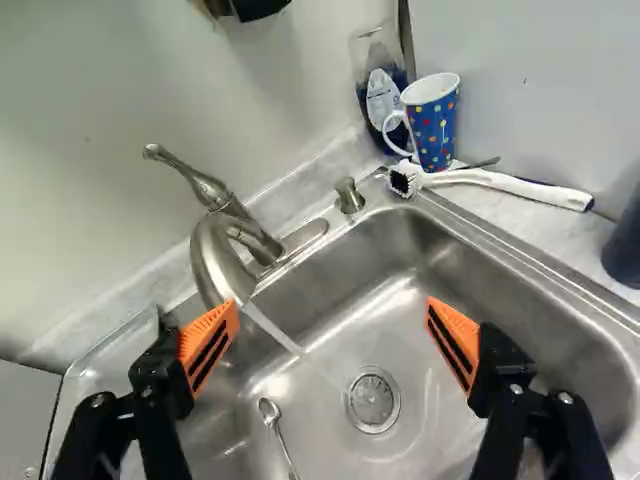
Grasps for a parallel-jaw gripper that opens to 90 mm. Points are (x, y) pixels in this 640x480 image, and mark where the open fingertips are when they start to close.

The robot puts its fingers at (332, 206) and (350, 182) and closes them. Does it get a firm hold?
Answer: Yes

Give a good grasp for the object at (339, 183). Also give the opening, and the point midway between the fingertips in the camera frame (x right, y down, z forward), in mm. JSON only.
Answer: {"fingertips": [[335, 201], [363, 189]], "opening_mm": 61, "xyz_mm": [39, -107, 475]}

